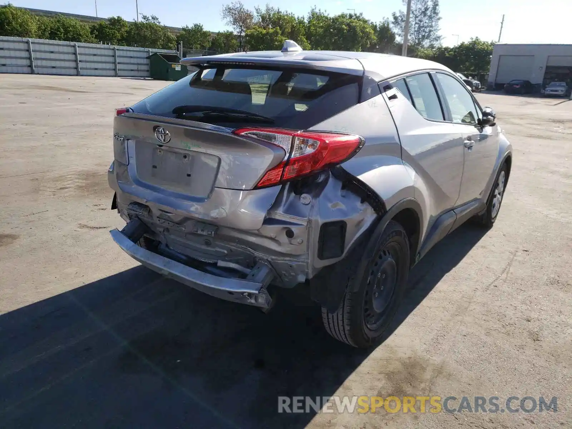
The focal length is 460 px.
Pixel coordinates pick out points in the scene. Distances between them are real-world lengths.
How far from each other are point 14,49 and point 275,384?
126 feet

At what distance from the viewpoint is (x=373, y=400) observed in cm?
266

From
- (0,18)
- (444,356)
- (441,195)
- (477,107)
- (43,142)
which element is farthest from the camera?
(0,18)

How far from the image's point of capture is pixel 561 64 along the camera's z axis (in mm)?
48281

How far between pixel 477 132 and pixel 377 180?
2.07 meters

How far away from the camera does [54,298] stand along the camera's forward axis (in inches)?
139

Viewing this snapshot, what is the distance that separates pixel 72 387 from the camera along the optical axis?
2.63 metres

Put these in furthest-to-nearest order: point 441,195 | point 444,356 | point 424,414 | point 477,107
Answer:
1. point 477,107
2. point 441,195
3. point 444,356
4. point 424,414

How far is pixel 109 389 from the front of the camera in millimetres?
2631

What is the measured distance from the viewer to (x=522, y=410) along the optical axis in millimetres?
2609

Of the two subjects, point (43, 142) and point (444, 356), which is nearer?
point (444, 356)

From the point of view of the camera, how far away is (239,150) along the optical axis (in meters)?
2.47

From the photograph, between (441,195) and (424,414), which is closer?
(424,414)

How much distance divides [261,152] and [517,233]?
4.11m

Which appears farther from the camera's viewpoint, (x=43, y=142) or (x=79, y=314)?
(x=43, y=142)

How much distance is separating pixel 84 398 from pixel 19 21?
54.3m

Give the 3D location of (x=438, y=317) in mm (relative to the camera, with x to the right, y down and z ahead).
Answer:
(1169, 792, 3539)

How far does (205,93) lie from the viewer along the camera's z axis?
9.87 ft

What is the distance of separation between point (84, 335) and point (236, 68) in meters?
2.06

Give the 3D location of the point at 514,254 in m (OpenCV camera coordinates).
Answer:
(2.37, 0.41, 4.79)

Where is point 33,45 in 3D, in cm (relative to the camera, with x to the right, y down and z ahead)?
(-1868, -1250, 3416)

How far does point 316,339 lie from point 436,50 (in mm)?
68707

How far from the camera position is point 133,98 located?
20.0 m
